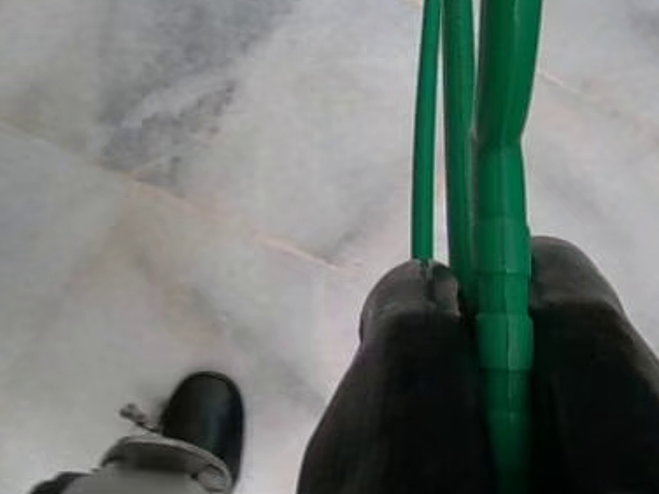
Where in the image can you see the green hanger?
[488,98]

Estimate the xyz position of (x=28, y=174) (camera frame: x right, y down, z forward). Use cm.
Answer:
(-25.7, -6.2, 62.8)

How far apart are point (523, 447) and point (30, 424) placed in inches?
24.97

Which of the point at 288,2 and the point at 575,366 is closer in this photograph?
the point at 575,366

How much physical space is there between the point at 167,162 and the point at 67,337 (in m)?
0.175

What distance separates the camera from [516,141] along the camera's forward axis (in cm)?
7.2

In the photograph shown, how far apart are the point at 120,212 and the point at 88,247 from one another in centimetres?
4.1

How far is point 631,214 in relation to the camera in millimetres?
653

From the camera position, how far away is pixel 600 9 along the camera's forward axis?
25.80 inches

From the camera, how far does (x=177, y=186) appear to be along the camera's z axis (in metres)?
0.633

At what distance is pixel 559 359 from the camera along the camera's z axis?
2.49 inches

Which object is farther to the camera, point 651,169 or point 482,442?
point 651,169

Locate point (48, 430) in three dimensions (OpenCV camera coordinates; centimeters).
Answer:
(-24.3, 15.9, 61.8)

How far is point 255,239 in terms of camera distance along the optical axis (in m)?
0.635

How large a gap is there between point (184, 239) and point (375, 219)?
0.169 metres

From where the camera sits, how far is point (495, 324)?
6.8 cm

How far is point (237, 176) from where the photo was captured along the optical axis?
634 millimetres
